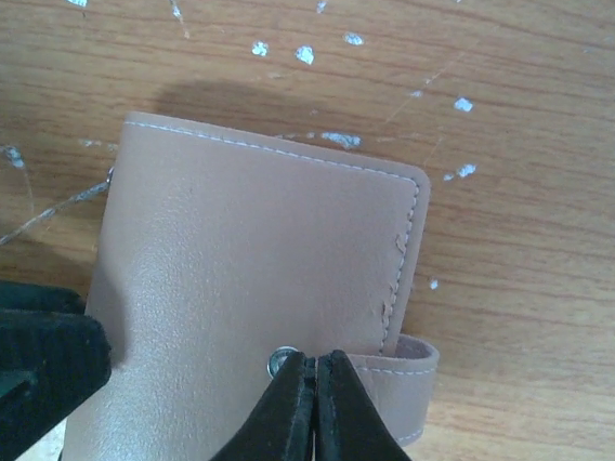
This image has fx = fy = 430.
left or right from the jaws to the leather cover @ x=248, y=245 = Left.
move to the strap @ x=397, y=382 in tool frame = 17 mm to the right, 3 mm down and 1 mm back.
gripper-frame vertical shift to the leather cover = 25 mm up.
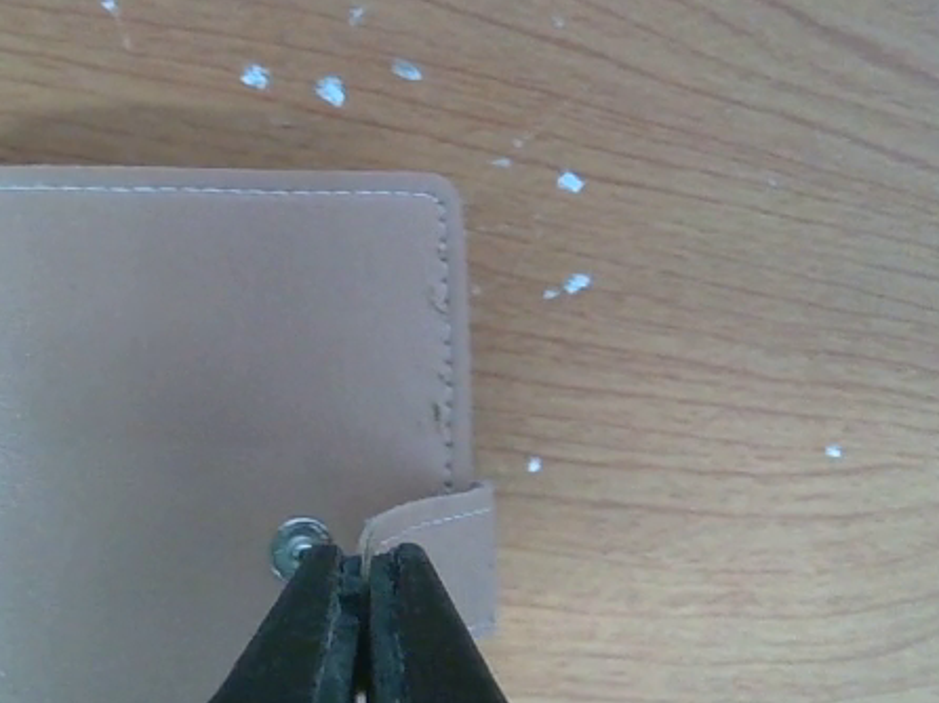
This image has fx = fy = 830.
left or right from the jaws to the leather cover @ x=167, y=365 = Left.
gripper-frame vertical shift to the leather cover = 16 mm up.
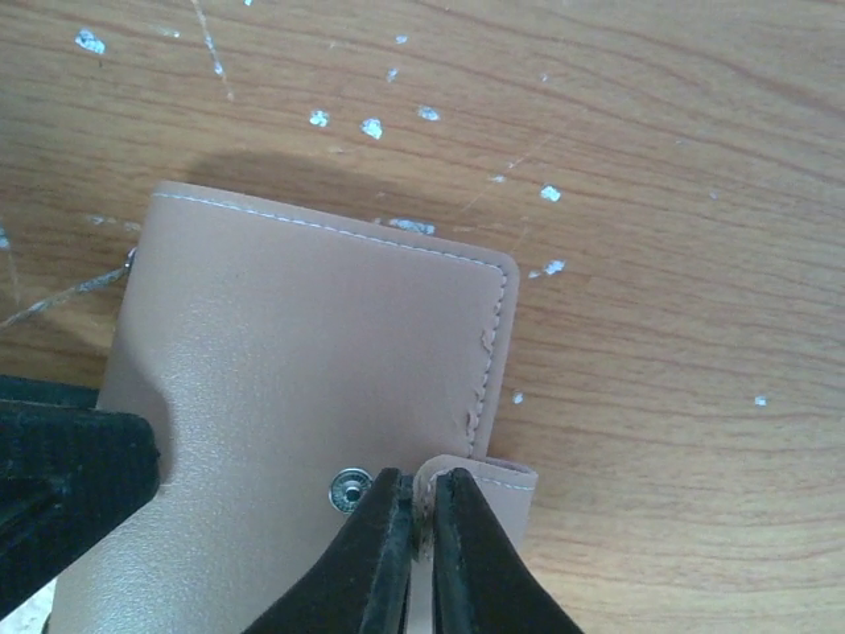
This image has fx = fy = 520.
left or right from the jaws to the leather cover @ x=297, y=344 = Left.
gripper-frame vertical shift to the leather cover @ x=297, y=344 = 22 mm up.
